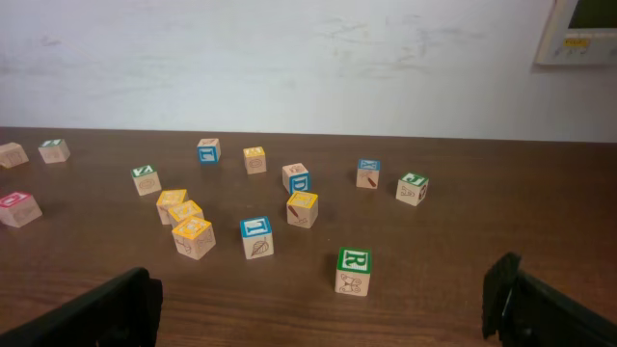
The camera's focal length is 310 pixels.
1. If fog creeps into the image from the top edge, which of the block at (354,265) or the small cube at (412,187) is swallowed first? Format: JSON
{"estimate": "the small cube"}
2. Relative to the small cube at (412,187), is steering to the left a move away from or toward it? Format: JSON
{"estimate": "away from"}
